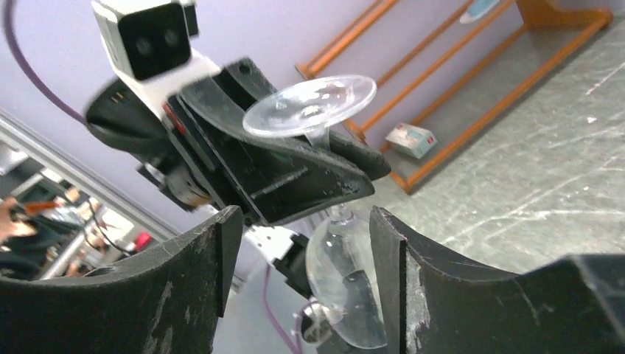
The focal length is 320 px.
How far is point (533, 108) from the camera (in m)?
0.573
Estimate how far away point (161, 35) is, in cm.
18.6
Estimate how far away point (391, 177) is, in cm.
65.6
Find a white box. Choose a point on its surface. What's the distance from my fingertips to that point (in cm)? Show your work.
Where the fingertips would meet: pixel (305, 215), depth: about 14.9 cm
White box: pixel (410, 139), depth: about 67.3 cm
Forward = object depth - fingertip depth = 67.3 - 14.9 = 52.4 cm
Right of the fingertips: about 20.1 cm
Down from the fingertips: about -9.4 cm
Straight-line distance = sqrt(forward^2 + right^2 + down^2) = sqrt(52.4^2 + 20.1^2 + (-9.4)^2) = 56.9 cm
